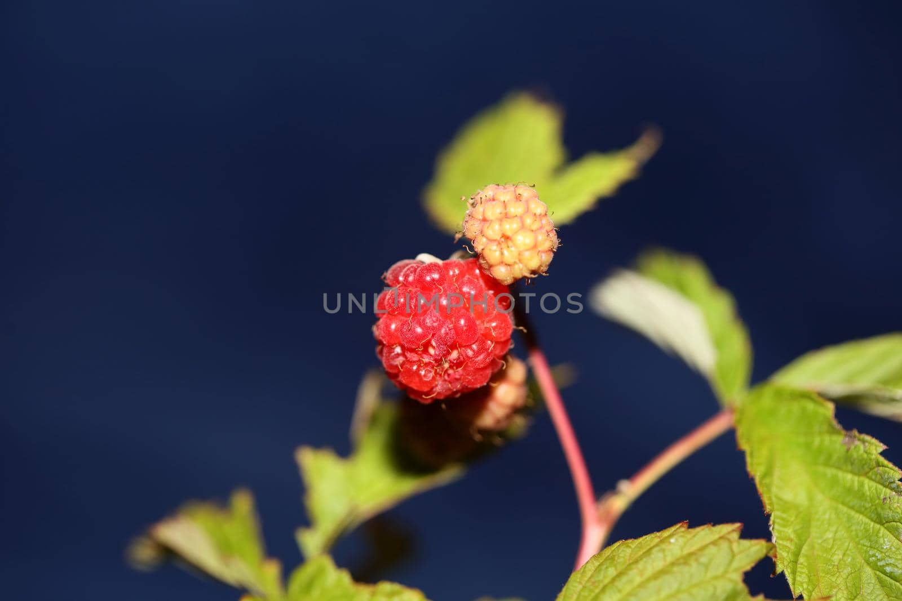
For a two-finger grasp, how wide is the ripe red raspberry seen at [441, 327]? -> About 0.6 inches.
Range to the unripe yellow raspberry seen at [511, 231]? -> About 4.5 inches.
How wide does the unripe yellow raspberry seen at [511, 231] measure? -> About 0.5 inches.
